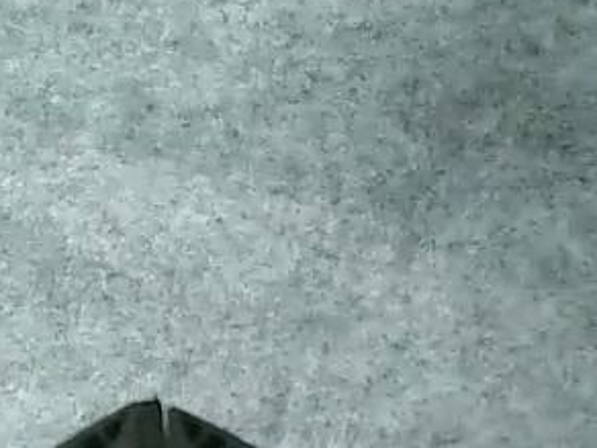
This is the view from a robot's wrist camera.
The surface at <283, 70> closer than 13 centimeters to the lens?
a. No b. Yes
a

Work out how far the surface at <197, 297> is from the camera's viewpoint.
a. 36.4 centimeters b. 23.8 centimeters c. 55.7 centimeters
b

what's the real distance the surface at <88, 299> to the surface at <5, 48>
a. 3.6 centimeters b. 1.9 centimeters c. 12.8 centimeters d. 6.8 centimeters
d

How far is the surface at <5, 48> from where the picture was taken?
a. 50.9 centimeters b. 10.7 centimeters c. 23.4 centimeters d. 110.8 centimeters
c

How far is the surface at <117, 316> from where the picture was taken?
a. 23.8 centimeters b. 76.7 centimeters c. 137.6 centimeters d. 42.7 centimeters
a

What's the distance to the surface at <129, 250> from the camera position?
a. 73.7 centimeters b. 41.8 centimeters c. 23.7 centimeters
c

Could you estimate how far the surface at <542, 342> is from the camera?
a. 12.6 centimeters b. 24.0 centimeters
b

